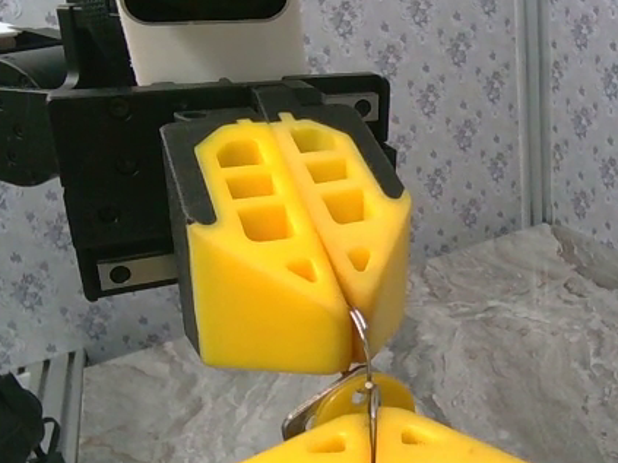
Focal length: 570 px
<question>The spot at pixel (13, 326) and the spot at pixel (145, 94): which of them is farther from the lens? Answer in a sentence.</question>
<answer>Seen from the camera, of the spot at pixel (13, 326) and the spot at pixel (145, 94) the further one is the spot at pixel (13, 326).</answer>
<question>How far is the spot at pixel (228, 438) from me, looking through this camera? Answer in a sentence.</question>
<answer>The distance from the camera to the spot at pixel (228, 438) comes out to 56.3 cm.</answer>
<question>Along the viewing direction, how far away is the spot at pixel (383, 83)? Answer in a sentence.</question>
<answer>The spot at pixel (383, 83) appears at a camera distance of 18.7 cm.</answer>
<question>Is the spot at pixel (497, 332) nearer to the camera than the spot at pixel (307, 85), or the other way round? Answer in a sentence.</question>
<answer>Between the spot at pixel (307, 85) and the spot at pixel (497, 332), the lens is nearest to the spot at pixel (307, 85).</answer>
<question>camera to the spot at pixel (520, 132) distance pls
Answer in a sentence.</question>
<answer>The estimated depth of the spot at pixel (520, 132) from the camera is 89.6 cm.</answer>
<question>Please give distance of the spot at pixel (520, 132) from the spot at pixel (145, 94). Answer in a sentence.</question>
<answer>A straight line from the spot at pixel (520, 132) to the spot at pixel (145, 94) would be 84.7 cm long.</answer>
